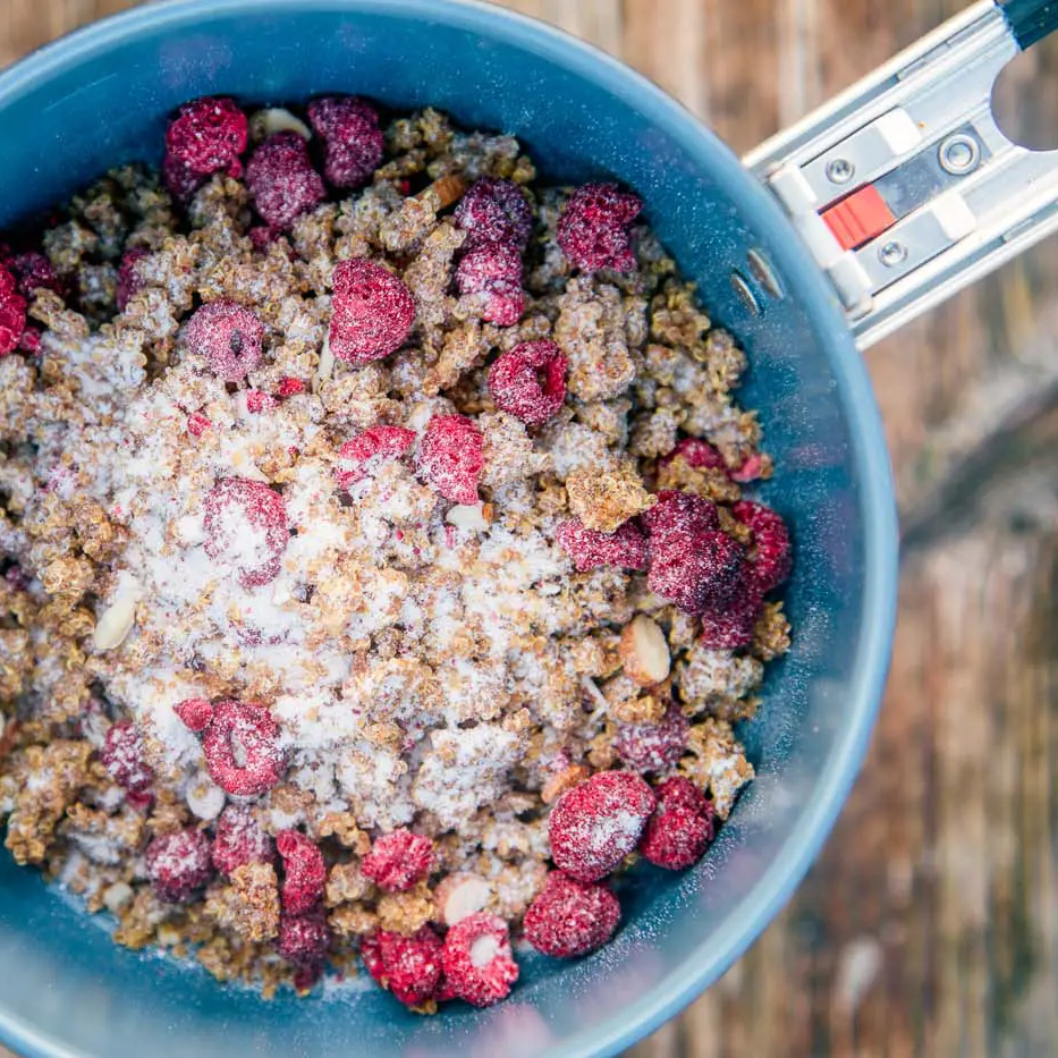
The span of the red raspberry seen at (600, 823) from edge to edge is 1.6 cm.
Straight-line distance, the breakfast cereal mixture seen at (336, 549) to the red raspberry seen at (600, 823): 7.0 cm.
